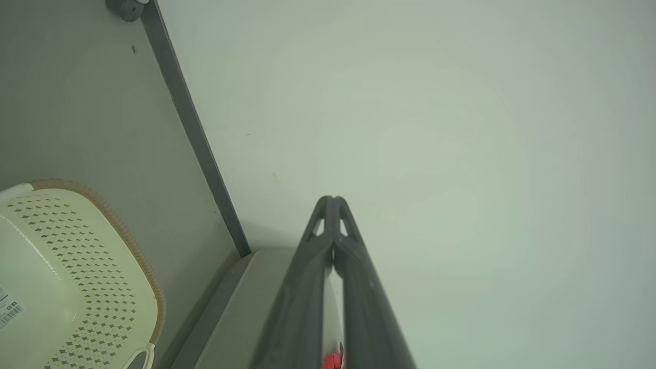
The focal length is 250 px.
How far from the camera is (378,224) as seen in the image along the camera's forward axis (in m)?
0.701

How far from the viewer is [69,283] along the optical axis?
362 mm

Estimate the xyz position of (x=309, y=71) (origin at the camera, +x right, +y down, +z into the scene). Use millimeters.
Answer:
(-45, -272, 536)

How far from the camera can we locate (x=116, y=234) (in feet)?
1.058

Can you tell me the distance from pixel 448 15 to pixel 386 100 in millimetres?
185

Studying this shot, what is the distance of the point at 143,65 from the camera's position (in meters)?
0.548

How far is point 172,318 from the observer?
60.3 centimetres

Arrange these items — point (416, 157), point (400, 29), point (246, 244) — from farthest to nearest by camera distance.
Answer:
1. point (246, 244)
2. point (416, 157)
3. point (400, 29)

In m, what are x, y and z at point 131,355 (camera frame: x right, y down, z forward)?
(-0.306, 0.245, 0.365)

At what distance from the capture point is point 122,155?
50.1 centimetres

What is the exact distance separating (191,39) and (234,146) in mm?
249

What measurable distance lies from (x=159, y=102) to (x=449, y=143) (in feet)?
2.279

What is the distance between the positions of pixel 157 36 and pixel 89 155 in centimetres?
29.7

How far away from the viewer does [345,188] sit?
66.5 cm

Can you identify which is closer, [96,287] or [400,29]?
[96,287]

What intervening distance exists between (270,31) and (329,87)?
16.5 centimetres

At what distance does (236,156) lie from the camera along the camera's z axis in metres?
0.656

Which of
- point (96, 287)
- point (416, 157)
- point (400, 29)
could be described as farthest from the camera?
point (416, 157)

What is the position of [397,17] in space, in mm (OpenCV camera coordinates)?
(130, -348, 472)

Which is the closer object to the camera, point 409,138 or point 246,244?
point 409,138

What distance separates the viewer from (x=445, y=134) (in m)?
0.568

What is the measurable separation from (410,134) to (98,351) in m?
0.712

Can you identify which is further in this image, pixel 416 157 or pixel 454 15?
pixel 416 157
